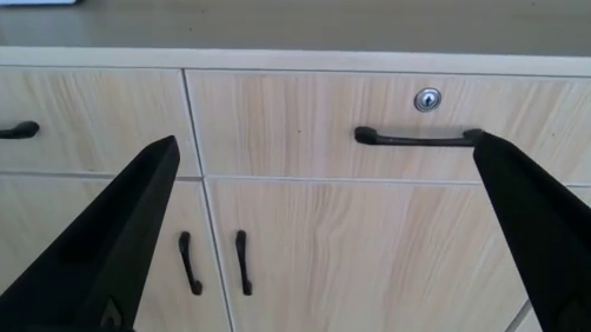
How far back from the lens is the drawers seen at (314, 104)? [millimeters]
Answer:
That's 370 millimeters.
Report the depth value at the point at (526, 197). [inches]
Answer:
That's 3.8 inches.
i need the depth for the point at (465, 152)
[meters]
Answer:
0.405 meters.
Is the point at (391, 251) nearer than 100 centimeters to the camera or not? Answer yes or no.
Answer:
yes
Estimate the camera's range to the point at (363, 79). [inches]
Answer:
Somewhere near 13.8 inches.
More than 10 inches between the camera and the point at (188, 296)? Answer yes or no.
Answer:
yes
